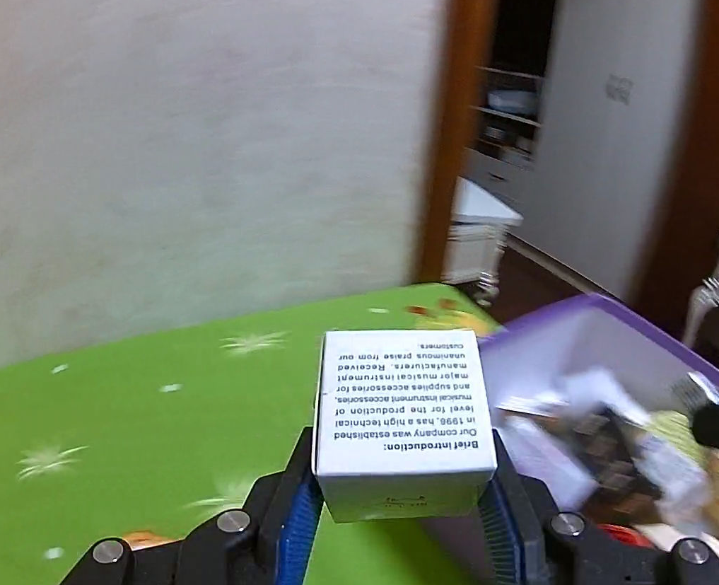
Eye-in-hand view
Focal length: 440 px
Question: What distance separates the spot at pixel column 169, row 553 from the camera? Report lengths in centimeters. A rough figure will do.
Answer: I'd say 7 cm.

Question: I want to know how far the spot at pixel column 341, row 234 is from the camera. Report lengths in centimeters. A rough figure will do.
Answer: Looks like 51 cm.

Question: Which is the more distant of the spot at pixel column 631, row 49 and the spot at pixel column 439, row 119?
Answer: The spot at pixel column 631, row 49, it's more distant.

